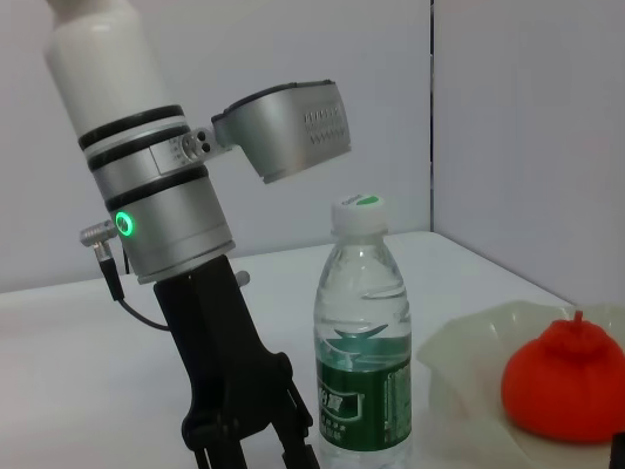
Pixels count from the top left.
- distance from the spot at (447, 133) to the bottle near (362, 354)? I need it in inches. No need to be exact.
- About 21 inches.
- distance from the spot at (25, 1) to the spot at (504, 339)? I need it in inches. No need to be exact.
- About 23 inches.
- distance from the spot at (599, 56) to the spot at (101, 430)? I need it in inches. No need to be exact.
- About 20 inches.
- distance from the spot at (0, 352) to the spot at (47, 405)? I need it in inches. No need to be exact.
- About 5 inches.
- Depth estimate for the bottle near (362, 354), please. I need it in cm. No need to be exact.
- About 41 centimeters.
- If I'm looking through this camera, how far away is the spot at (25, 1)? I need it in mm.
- About 746 millimeters.
